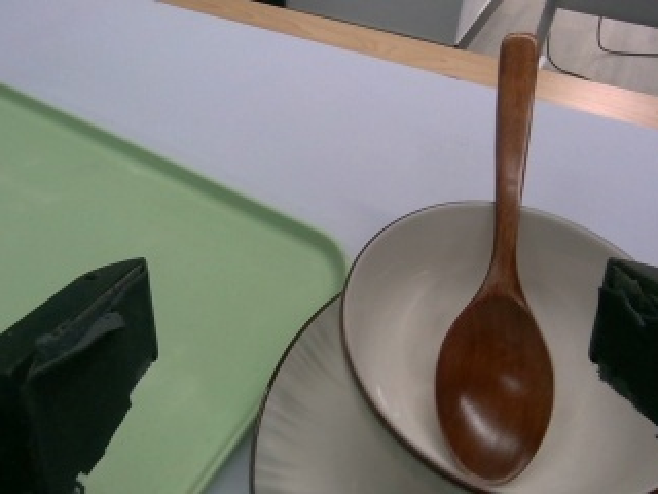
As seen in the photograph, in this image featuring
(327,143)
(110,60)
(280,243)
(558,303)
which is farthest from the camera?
(110,60)

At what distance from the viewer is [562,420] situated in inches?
6.59

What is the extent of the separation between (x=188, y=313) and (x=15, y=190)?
0.547 feet

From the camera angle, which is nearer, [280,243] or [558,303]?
[558,303]

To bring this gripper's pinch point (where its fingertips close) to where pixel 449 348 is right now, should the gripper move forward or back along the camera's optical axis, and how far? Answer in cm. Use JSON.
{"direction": "forward", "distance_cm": 6.2}

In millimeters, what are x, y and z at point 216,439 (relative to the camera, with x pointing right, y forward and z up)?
(-48, 191, -82)

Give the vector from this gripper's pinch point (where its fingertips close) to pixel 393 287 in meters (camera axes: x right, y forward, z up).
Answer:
(0.017, 0.072, -0.010)

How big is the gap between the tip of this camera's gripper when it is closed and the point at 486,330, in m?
0.084

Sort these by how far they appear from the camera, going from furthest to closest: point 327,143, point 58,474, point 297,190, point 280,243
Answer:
point 327,143 > point 297,190 > point 280,243 > point 58,474

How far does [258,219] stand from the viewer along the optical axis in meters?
0.275

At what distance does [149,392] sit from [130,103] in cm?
26.2

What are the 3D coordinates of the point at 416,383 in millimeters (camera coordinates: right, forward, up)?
(36, 184, -56)

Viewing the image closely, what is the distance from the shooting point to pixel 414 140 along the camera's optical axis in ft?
1.098

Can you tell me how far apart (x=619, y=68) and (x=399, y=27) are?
0.863 metres

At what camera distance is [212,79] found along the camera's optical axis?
1.301 feet

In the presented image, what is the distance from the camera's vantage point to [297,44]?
0.440m

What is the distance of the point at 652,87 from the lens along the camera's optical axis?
1566 mm

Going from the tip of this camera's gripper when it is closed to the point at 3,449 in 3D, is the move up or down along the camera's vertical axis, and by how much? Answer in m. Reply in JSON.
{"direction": "down", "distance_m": 0.019}

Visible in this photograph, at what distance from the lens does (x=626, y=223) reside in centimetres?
27.8

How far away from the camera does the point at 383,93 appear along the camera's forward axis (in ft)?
1.239

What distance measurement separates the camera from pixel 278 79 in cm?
39.4

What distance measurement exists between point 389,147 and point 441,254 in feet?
0.521

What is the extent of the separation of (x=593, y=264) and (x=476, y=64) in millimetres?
340

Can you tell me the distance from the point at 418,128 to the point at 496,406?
0.782ft

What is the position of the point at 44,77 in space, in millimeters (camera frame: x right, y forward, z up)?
(-255, 400, 152)

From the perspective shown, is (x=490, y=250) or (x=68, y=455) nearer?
(x=68, y=455)
